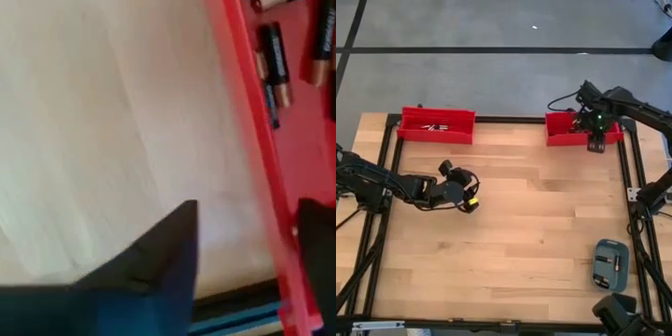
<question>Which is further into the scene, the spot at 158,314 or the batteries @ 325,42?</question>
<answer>That would be the batteries @ 325,42.</answer>
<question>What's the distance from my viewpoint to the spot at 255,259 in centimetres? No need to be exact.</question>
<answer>I'd say 25 cm.</answer>
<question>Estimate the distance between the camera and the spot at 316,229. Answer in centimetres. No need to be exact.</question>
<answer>The spot at 316,229 sits about 8 cm away.</answer>
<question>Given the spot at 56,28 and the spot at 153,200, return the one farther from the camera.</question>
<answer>The spot at 153,200, it's more distant.</answer>
